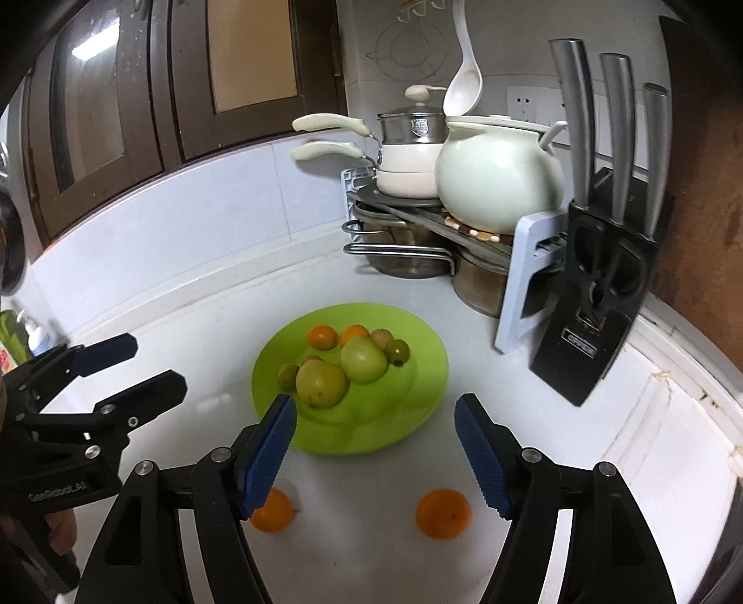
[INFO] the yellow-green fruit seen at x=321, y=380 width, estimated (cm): 5.0
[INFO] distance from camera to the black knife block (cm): 22.9
